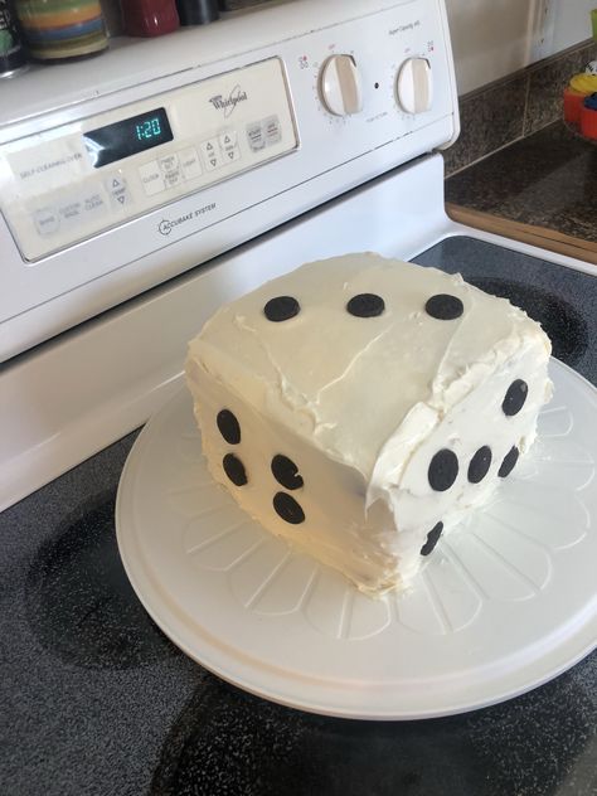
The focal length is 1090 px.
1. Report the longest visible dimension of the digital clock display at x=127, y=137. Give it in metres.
Approx. 0.067 m.
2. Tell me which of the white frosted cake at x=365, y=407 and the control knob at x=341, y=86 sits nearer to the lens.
The white frosted cake.
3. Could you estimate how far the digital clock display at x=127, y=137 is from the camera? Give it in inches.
Approx. 33.2 in.
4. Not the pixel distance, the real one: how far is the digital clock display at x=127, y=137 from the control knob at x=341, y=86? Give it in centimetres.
Approx. 22.0 cm.
